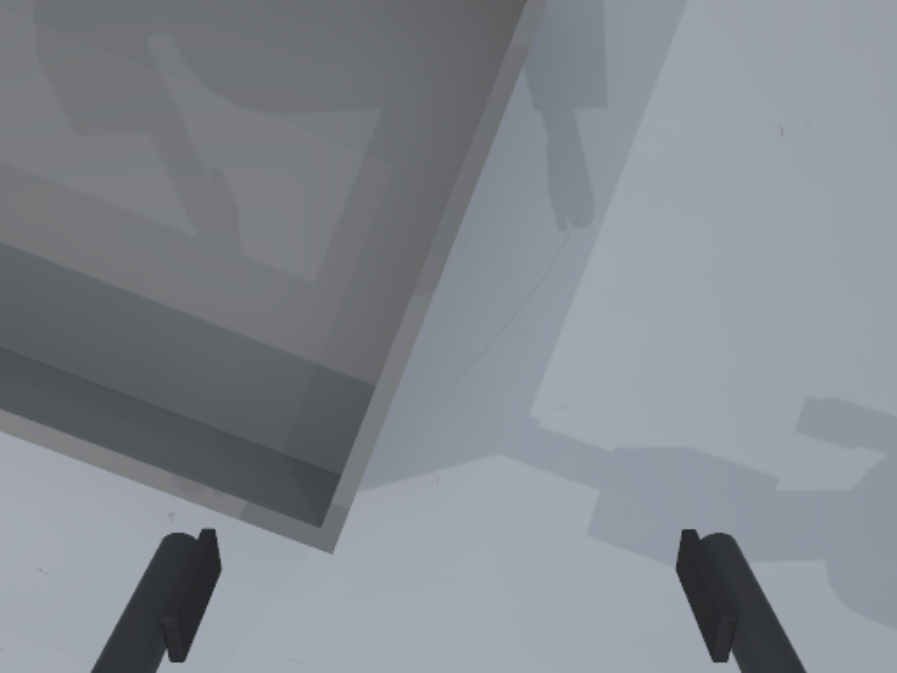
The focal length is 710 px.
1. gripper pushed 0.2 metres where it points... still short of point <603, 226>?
No
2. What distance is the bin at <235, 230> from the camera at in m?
0.188 metres
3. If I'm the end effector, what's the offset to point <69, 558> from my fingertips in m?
Left 0.100 metres, down 0.047 metres, forward 0.049 metres
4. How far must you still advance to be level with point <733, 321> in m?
0.085 metres
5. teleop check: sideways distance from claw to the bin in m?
Left 0.056 metres
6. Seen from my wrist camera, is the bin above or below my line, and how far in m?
Up 0.032 metres
